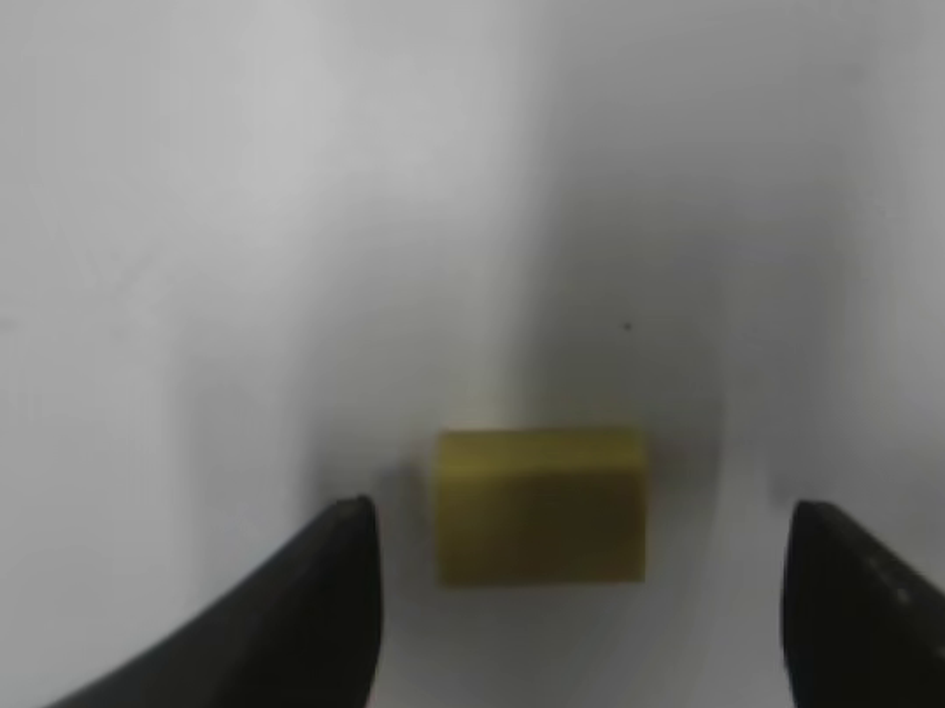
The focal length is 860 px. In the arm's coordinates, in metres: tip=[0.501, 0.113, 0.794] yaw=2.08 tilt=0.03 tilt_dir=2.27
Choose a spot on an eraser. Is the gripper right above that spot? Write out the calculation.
Eraser: at (539, 505)
Where the gripper would land: (578, 555)
Error right in the image ≈ -0.006 m
Error up in the image ≈ 0.008 m
Image right, in the arm's axes = (cos(yaw), sin(yaw)) = (cos(2.08), sin(2.08)) = (-0.487, 0.873)
Image up, in the arm's axes = (-sin(yaw), cos(yaw)) = (-0.873, -0.487)
Move = error right × image right + error up × image up = -0.006 × (-0.487, 0.873) + 0.008 × (-0.873, -0.487) = (-0.004, -0.009) m
Goal = tip + move = (0.501, 0.113) + (-0.004, -0.009) = (0.497, 0.104) m
Distance to move = √((-0.004)² + (-0.009)²) = 0.010 m
Lined up (within 0.02 m)? 0.010 < 0.02, so yes
